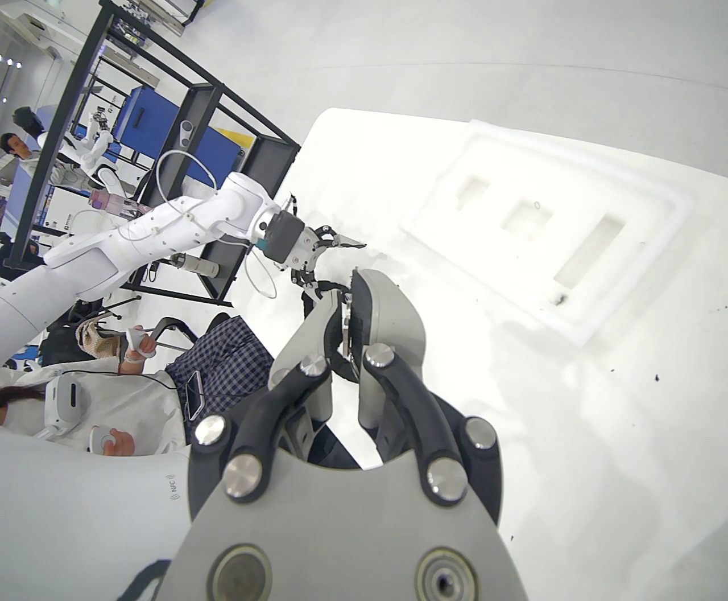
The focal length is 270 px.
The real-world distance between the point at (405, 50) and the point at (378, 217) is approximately 146 cm.
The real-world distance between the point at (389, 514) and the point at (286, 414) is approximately 3 cm.
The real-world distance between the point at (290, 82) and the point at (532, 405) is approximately 253 cm.
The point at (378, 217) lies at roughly 54 cm from the camera.
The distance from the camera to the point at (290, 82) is 202 cm.
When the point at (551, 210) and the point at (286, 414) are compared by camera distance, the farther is the point at (551, 210).
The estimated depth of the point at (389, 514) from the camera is 5 cm.
